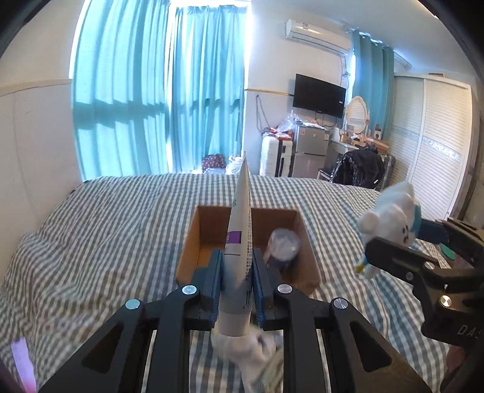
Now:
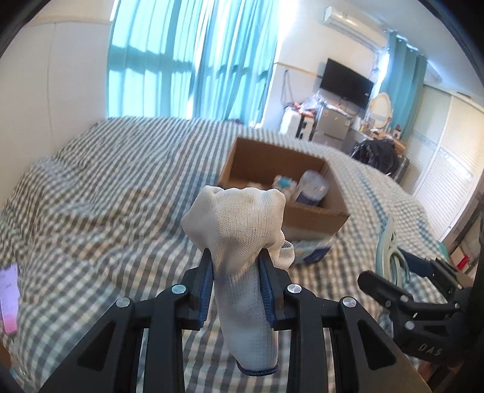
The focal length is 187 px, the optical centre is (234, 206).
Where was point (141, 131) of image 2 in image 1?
[114, 197]
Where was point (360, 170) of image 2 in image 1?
[342, 197]
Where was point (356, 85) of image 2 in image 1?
[328, 95]
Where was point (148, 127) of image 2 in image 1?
[120, 192]
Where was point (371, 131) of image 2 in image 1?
[352, 138]
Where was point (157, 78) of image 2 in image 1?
[129, 127]
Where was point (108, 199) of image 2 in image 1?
[90, 283]
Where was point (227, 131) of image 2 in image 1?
[197, 187]
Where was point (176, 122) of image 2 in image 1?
[147, 181]
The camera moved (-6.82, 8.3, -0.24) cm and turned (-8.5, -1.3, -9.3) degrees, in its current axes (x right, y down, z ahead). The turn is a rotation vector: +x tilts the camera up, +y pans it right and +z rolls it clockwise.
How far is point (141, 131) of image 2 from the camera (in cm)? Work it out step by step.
In image 1: (114, 197)
Lens distortion: too large to triangulate
Estimated depth ≈ 55.7 cm
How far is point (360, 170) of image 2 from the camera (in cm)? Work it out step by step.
In image 1: (342, 197)
Lens distortion: too large to triangulate
Estimated depth ≈ 60.9 cm
